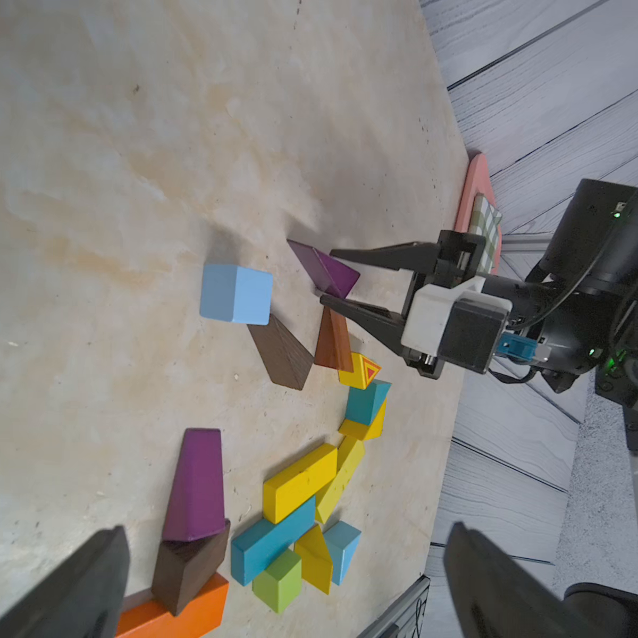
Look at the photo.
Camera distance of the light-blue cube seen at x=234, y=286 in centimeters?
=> 19.8
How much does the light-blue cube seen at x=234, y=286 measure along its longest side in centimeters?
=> 4.2
